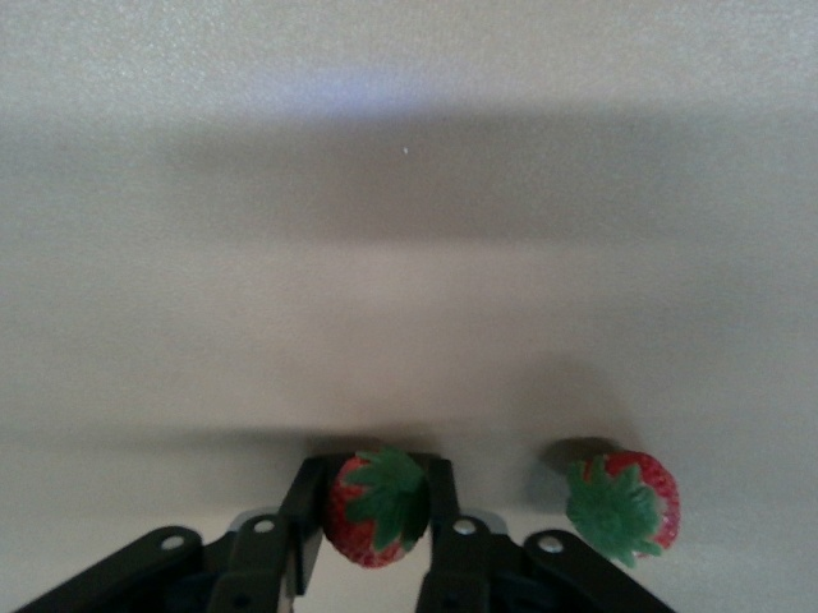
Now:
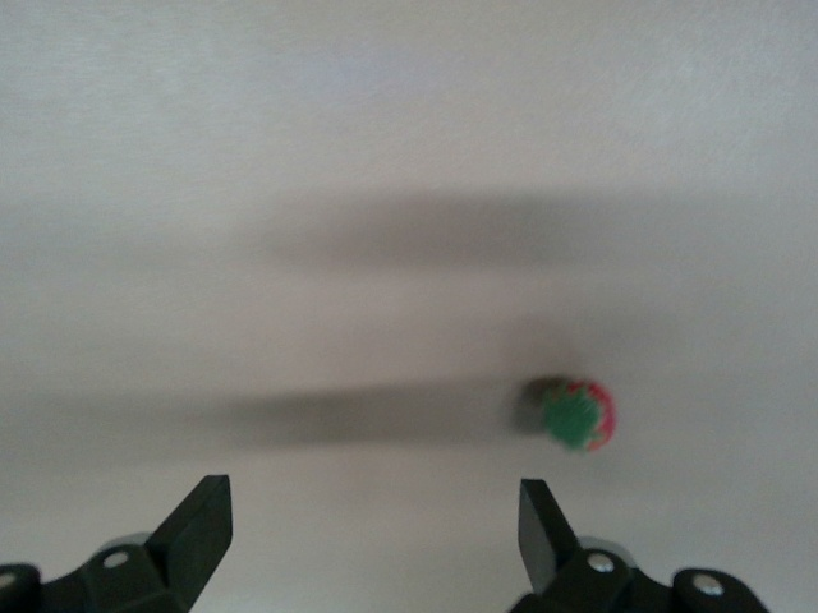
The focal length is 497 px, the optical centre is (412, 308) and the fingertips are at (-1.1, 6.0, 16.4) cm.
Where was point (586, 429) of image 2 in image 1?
[635, 537]
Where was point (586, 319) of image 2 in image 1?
[643, 363]
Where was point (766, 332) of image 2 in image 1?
out of view
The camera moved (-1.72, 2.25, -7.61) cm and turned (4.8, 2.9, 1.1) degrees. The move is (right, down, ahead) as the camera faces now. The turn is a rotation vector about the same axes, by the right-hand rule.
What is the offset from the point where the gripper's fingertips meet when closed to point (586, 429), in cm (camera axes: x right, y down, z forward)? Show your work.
In image 1: (635, 537)
Lens distortion: small
With the camera's turn undone = (635, 537) rotated by (-4.8, -2.9, -1.1) degrees = (619, 580)
Shift in y = 580 − 429 = 151 px
Pixels from centre = 580 − 308 = 272 px
Depth = (focal length × move down − pixels from centre × move ahead) ÷ shift = (497 × 2.25 − 272 × (-7.61)) ÷ 151 = (1118.25 − (-2069.92)) ÷ 151 = 3188.17 ÷ 151 = 21.1 cm
Right of the camera = (x − centre x) × depth ÷ focal length = (586 − 412) × 21.1 ÷ 497 = 7.4 cm
Down from the camera = (y − centre y) × depth ÷ focal length = (429 − 308) × 21.1 ÷ 497 = 5.1 cm
Offset = (right, down, depth) − fingertips = (7.4, 5.1, 21.1) − (-1.1, 6.0, 16.4) = (8.5, -0.9, 4.7) cm
Is that point where the fingertips would close? no
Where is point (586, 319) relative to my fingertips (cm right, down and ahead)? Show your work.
In image 1: (643, 363)
Lens distortion: small
With the camera's turn undone = (643, 363) rotated by (-4.8, -2.9, -1.1) degrees = (617, 400)
Shift in y = 400 − 319 = 81 px
Pixels from centre = 400 − 308 = 92 px
Depth = (focal length × move down − pixels from centre × move ahead) ÷ shift = (497 × 2.25 − 92 × (-7.61)) ÷ 81 = (1118.25 − (-700.12)) ÷ 81 = 1818.37 ÷ 81 = 22.4 cm
Right of the camera = (x − centre x) × depth ÷ focal length = (586 − 412) × 22.4 ÷ 497 = 7.8 cm
Down from the camera = (y − centre y) × depth ÷ focal length = (319 − 308) × 22.4 ÷ 497 = 0.5 cm
Offset = (right, down, depth) − fingertips = (7.8, 0.5, 22.4) − (-1.1, 6.0, 16.4) = (8.9, -5.5, 6.0) cm
Is that point where the fingertips would close? no
